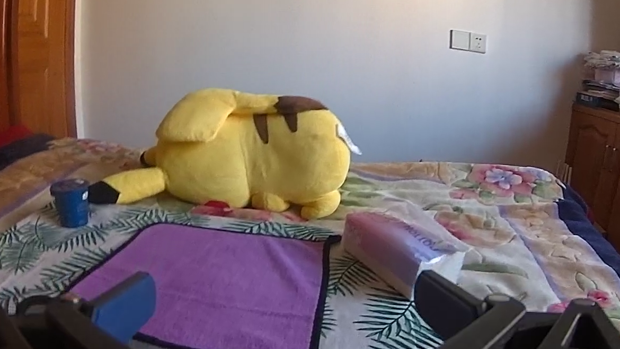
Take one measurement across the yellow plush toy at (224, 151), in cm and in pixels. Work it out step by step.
Real span: about 20.9 cm
Edge pixels: (221, 201), (229, 90)
Apparent span = sqrt((229 - 221)^2 + (201 - 90)^2) = 111 px
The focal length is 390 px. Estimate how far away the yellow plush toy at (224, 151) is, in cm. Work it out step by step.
Distance from the camera = focal length * real span / apparent span = 390 * 20.9 / 111 = 73.4 cm
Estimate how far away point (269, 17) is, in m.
1.583
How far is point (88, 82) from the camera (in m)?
1.797
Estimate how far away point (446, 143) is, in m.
1.611
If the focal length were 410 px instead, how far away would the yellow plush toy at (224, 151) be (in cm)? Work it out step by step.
Distance from the camera = focal length * real span / apparent span = 410 * 20.9 / 111 = 77.2 cm
